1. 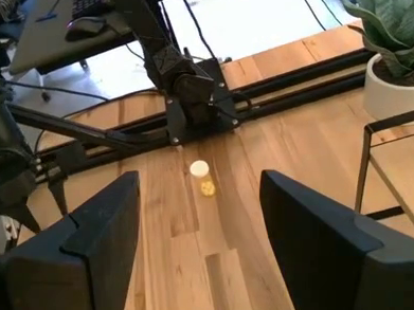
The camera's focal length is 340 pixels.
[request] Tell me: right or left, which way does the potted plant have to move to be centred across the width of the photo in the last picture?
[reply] left
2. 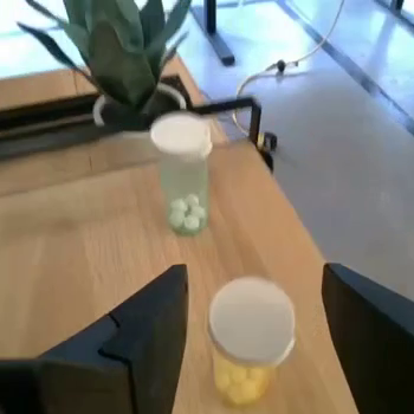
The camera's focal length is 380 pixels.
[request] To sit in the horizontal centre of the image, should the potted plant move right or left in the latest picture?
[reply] right
